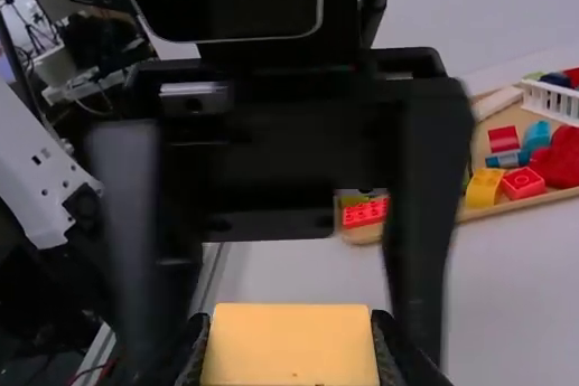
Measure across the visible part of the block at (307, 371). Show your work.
True size ≈ 3.1 cm
Edge pixels: (202, 371), (377, 371)
Size in pixels = 377 - 202 = 175 px
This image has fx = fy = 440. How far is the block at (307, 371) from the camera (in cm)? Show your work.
Distance from the camera = focal length · true size / size in pixels = 440 · 3.1 / 175 = 7.8 cm
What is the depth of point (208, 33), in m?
0.10
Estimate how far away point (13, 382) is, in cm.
56.5
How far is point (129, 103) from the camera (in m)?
0.14
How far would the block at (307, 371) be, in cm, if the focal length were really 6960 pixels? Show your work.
Distance from the camera = focal length · true size / size in pixels = 6960 · 3.1 / 175 = 123.3 cm
